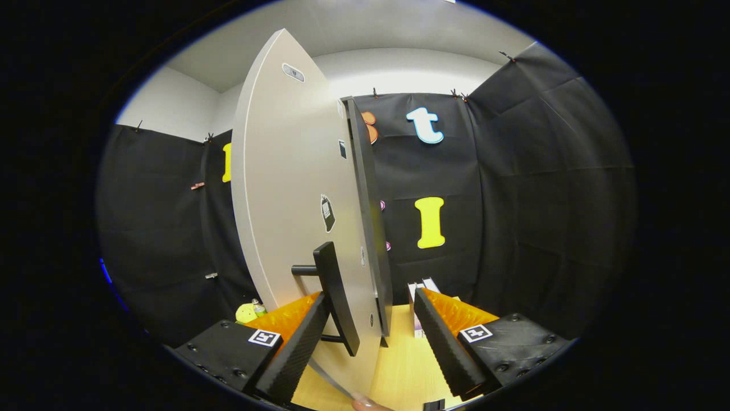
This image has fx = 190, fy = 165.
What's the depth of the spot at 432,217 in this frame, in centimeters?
86.0 centimeters
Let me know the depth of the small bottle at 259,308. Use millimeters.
590 millimeters
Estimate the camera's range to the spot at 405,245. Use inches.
34.6 inches
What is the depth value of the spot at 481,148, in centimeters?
78.9 centimeters
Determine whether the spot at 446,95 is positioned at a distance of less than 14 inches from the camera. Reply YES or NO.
NO
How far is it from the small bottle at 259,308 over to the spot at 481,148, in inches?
53.5 inches
